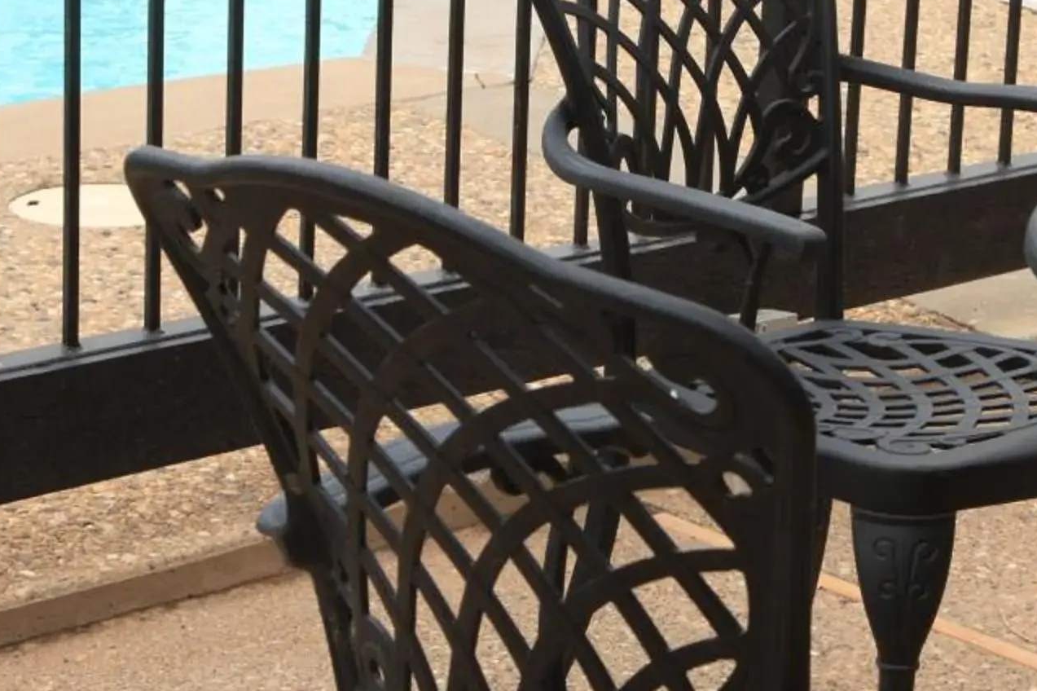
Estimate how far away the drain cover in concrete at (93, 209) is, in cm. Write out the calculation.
Edges: (8, 206), (137, 206)
Actual size ~ 22.1 cm
Size in pixels = 137 - 8 = 129 px
Focal length ~ 2690 px
Distance from the camera = focal length * actual size / size in pixels = 2690 * 22.1 / 129 = 460.8 cm
